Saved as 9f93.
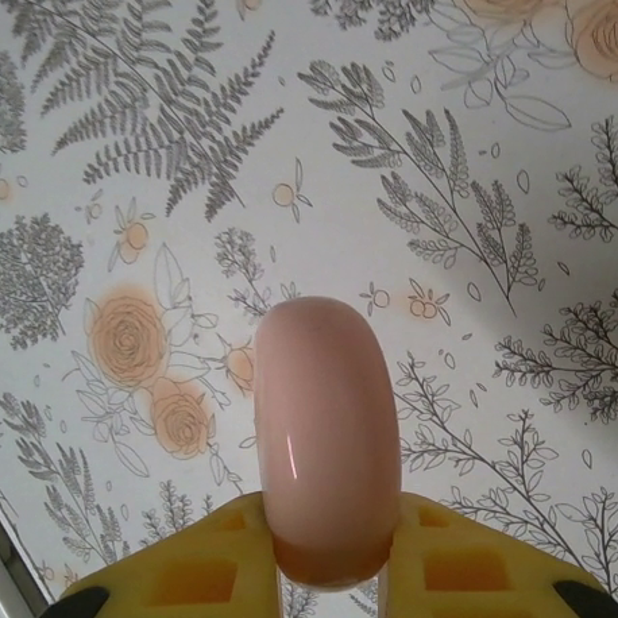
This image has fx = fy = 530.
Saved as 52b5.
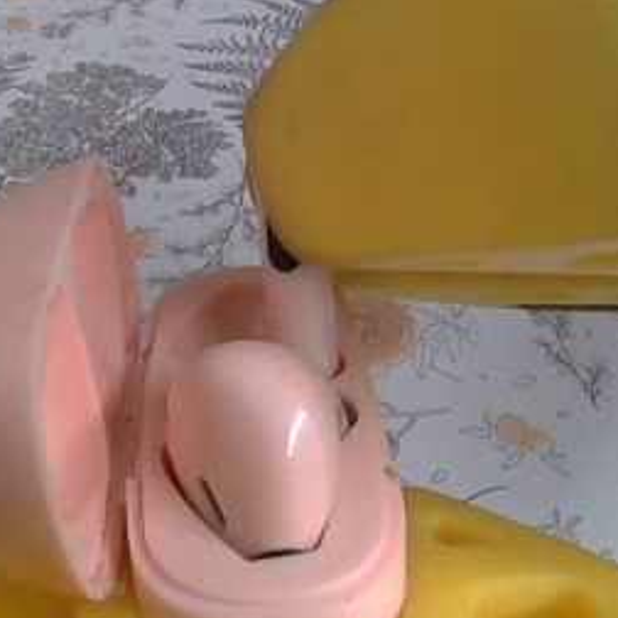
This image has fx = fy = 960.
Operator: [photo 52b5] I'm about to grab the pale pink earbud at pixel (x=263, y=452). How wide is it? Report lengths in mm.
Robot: 13 mm
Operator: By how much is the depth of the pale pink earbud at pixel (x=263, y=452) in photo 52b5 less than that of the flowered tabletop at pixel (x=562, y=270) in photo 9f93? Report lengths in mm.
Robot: 95 mm
